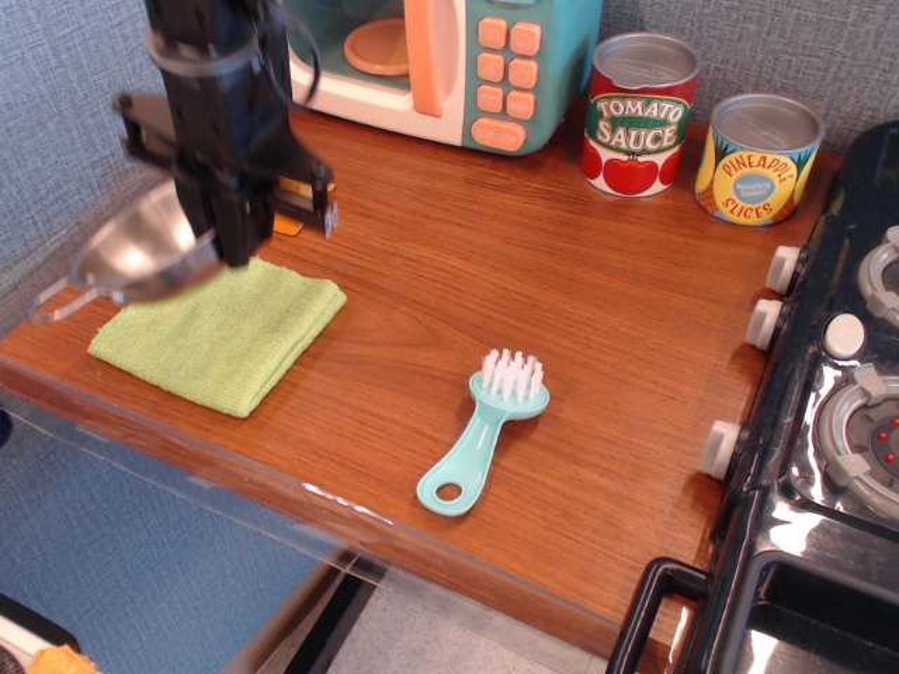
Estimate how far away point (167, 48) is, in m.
0.308
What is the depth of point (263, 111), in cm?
34.6
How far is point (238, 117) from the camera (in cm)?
33.0
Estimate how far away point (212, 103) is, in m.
0.320
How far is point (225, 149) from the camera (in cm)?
33.6
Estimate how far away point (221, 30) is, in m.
0.297
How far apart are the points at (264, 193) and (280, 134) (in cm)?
2.5
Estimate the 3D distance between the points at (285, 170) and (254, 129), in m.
0.023
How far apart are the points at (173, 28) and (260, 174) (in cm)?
6.3
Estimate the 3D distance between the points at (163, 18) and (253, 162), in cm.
6.3
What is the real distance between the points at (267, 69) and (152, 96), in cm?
6.0
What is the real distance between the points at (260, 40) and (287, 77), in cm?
3.0
